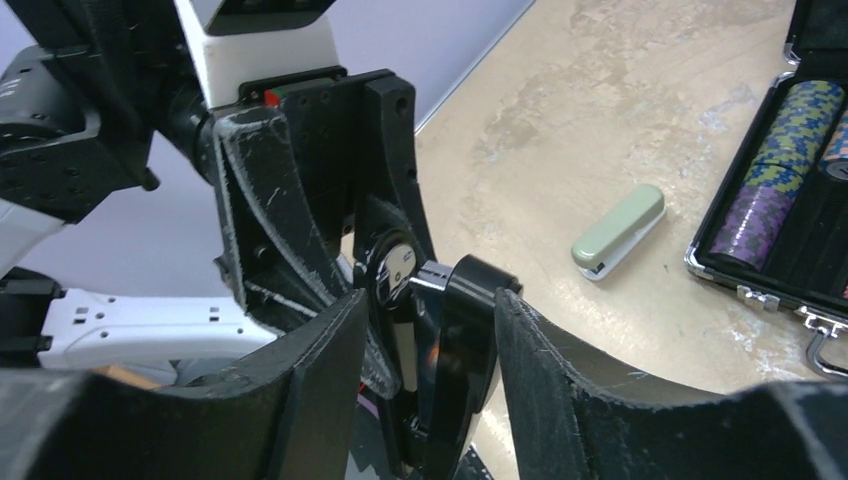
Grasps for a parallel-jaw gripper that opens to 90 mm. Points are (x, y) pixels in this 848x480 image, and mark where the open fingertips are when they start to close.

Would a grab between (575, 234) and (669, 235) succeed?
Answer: Yes

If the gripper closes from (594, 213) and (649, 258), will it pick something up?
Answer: Yes

